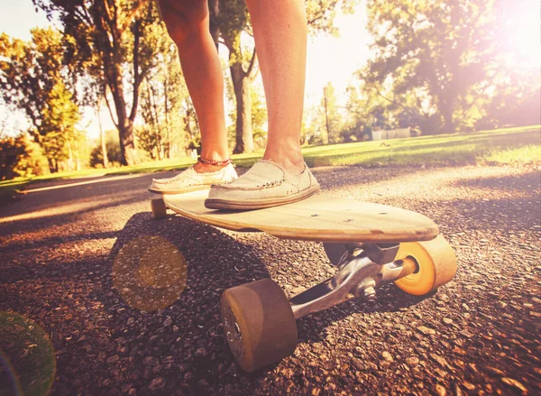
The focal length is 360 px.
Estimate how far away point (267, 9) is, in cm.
66.4
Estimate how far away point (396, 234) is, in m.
0.425
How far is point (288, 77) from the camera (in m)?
0.678
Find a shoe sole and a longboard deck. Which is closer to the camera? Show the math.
Shoe sole: pixel (259, 201), depth ~ 62.8 cm
Longboard deck: pixel (312, 219), depth ~ 50.5 cm
Compare the depths: 50.5 < 62.8
Answer: longboard deck
